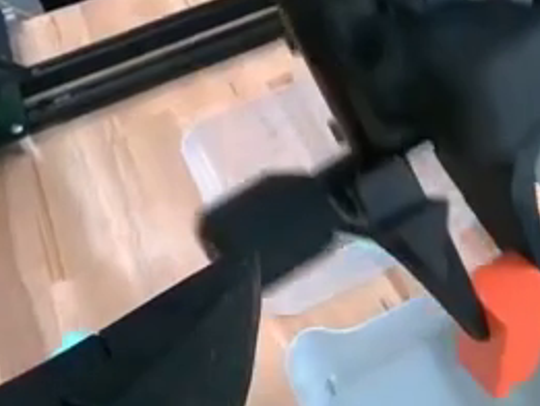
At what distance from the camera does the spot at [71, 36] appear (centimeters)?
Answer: 76
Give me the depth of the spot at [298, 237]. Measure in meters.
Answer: 0.27
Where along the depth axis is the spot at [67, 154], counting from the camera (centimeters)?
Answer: 64
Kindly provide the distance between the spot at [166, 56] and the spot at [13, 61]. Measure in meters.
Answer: 0.17
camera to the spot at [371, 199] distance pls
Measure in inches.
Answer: 10
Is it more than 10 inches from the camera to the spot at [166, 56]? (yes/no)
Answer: yes
